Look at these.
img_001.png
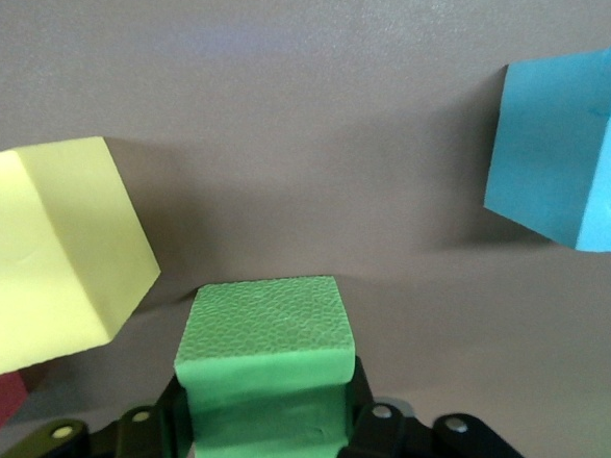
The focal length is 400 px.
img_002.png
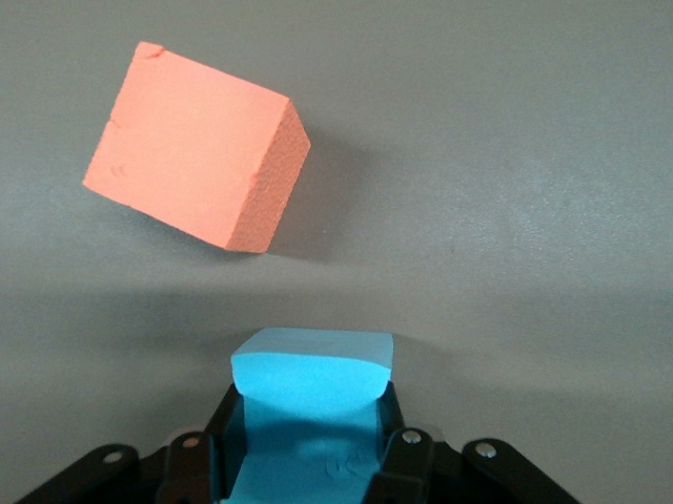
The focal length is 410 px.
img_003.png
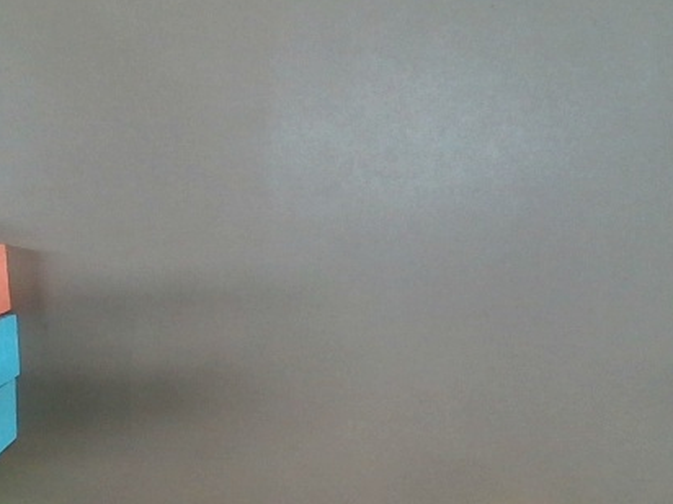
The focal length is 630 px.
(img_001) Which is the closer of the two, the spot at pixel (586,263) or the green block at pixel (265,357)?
The green block at pixel (265,357).

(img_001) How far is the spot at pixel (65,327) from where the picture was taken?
12.0 cm or so.

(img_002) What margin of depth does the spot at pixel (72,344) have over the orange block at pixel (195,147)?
by 6.4 cm

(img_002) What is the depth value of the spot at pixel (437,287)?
The depth is 19.9 cm.

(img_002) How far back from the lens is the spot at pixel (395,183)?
The camera is 20.2 cm from the spot at pixel (395,183).

